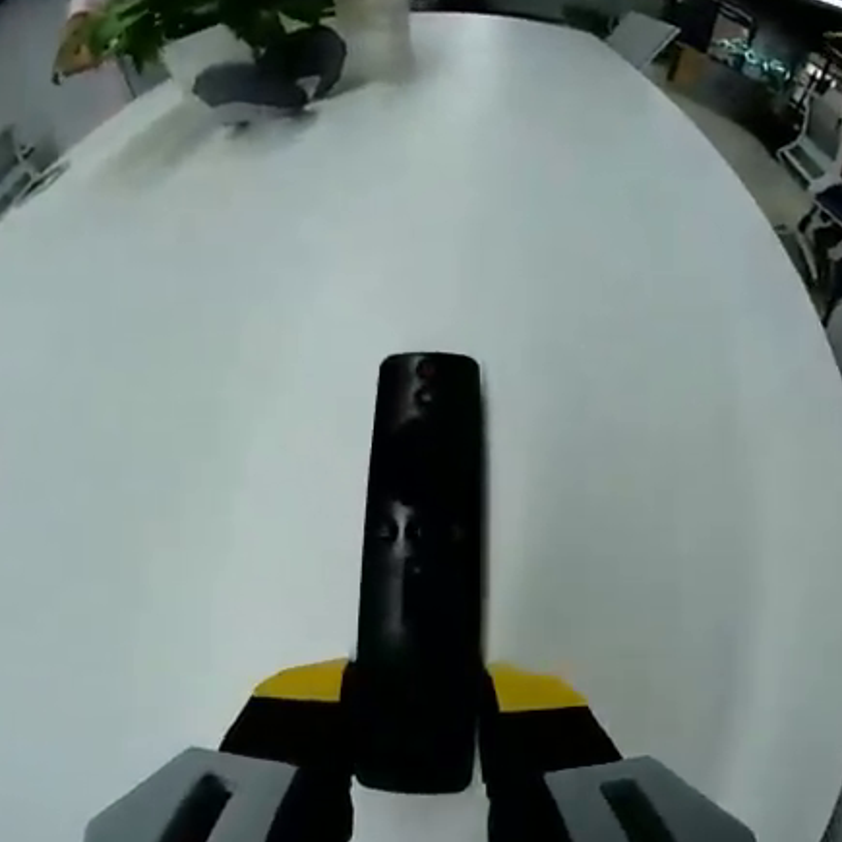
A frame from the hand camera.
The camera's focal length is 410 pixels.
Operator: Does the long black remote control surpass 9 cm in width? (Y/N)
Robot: N.
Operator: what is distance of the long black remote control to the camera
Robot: 10.3 cm.
